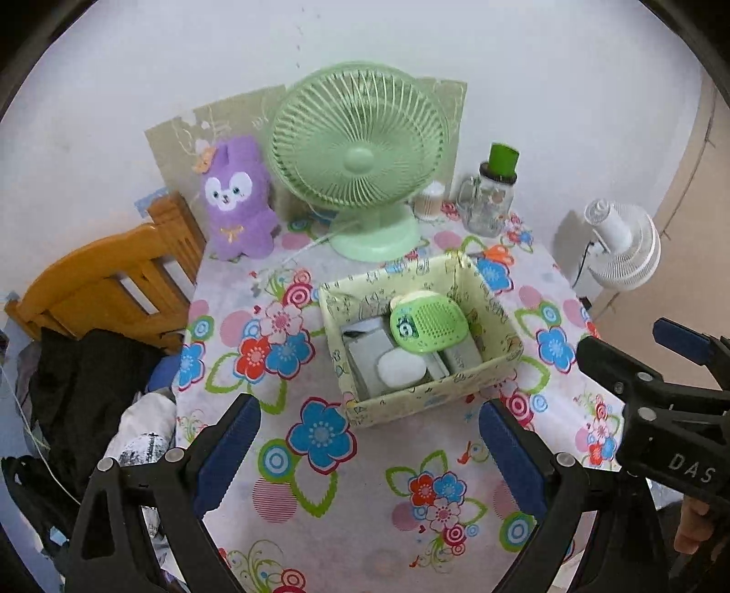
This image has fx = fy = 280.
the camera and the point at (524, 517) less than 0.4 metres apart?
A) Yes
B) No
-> A
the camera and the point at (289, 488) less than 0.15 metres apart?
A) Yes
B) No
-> B
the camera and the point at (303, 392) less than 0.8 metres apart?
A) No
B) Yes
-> B
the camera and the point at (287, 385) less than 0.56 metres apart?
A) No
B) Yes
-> B
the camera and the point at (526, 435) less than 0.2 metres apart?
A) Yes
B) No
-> A
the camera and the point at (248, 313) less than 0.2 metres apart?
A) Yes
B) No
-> B
